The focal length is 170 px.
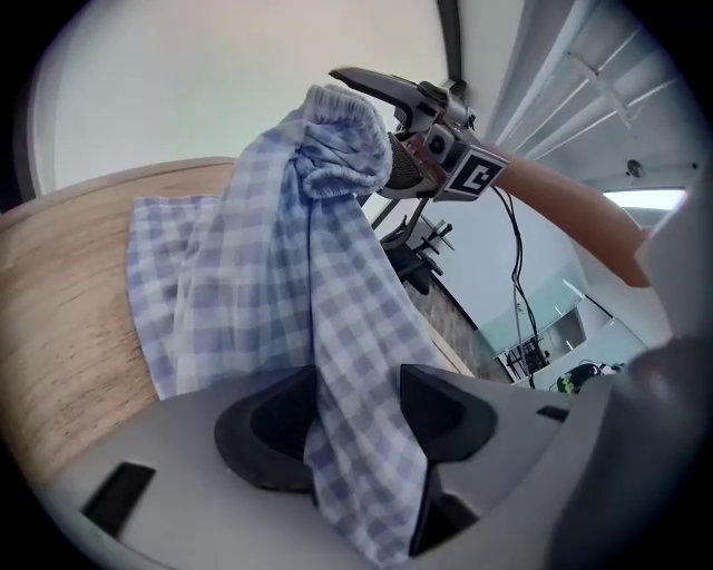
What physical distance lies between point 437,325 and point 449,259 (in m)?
1.277

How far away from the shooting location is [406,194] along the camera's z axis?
15.7cm

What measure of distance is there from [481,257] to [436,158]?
10.187 ft

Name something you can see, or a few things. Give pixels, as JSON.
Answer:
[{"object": "fabric", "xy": [279, 257]}]

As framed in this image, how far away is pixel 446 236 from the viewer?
8.469 ft

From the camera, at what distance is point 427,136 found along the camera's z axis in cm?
12.4

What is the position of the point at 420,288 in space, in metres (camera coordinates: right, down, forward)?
(0.497, 0.037, 1.303)

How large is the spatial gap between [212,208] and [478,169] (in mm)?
258

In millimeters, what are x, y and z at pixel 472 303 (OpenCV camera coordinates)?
(2132, 356, 2783)

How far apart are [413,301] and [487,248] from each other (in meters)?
1.703

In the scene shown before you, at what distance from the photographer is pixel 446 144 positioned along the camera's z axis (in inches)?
4.36

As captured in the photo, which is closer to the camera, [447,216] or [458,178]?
[458,178]

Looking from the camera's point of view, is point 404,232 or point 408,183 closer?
point 408,183

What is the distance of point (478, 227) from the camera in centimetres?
234.8

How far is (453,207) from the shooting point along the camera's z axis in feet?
7.834

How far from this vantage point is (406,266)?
1.261m

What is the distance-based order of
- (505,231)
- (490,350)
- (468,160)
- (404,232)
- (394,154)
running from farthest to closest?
(490,350) → (505,231) → (404,232) → (394,154) → (468,160)

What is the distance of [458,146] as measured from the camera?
107mm
